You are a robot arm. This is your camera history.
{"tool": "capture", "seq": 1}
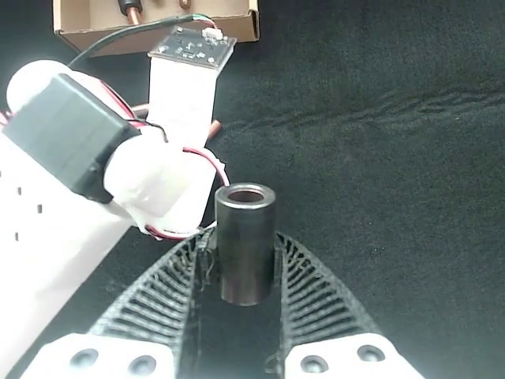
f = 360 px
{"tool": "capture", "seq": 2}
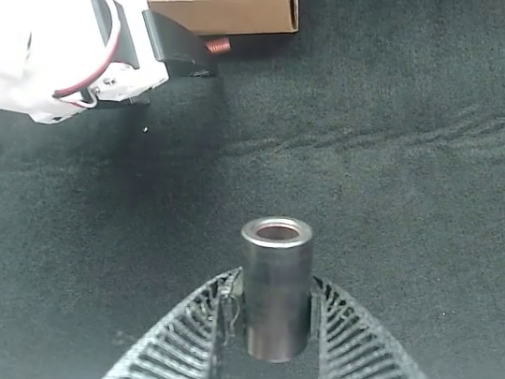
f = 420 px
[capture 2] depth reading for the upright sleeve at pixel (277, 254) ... 10.6 centimetres
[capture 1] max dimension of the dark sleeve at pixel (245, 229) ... 4.1 centimetres
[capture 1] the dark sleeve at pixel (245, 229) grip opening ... 1.8 centimetres
